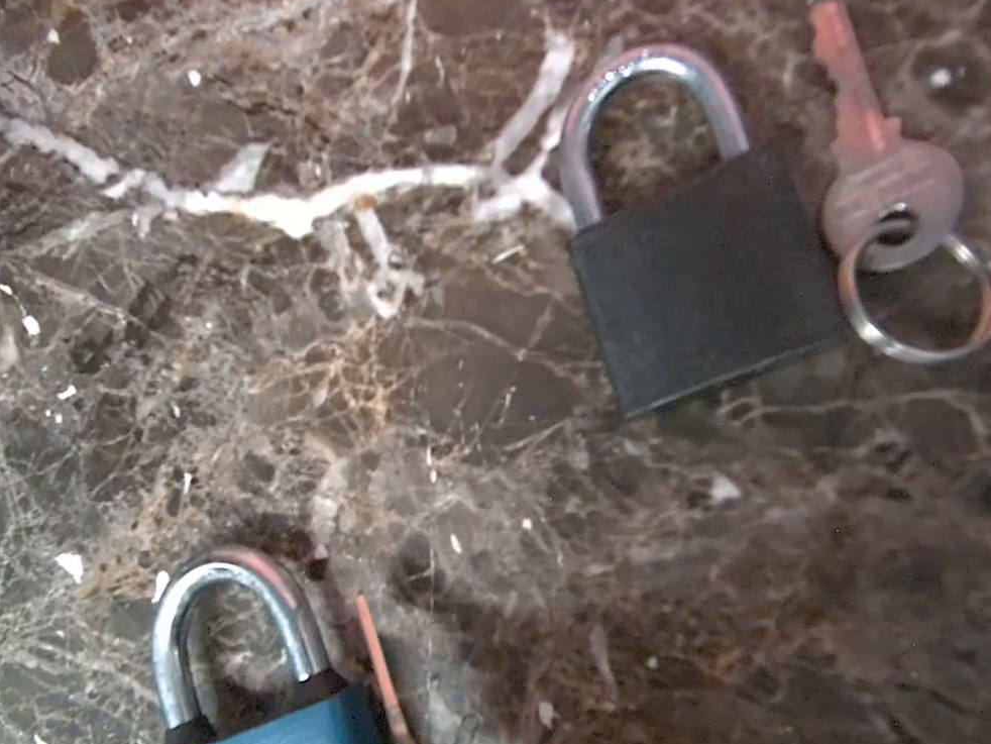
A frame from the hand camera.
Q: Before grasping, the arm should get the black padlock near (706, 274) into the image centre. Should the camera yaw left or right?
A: right
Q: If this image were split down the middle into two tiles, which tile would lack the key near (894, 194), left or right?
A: left
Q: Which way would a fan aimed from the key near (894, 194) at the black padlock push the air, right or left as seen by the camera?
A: left
